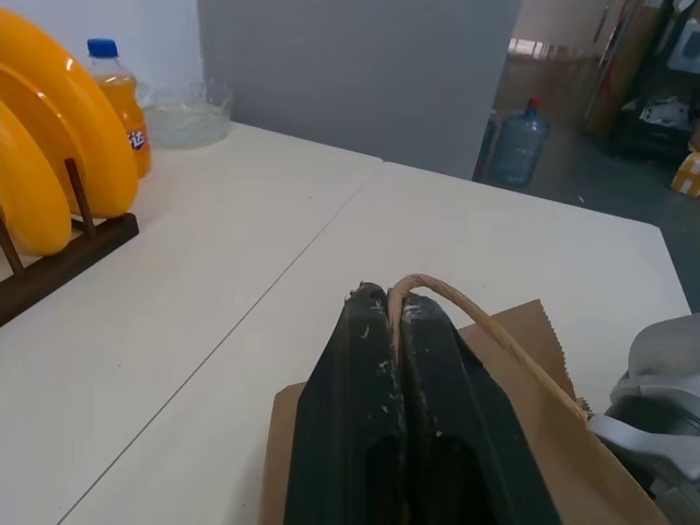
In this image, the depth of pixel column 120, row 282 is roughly 40.2cm.
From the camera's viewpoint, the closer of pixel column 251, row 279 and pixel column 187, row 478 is pixel column 187, row 478.
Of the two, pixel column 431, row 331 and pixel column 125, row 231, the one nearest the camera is pixel column 431, row 331.
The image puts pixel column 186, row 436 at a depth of 28.4cm.
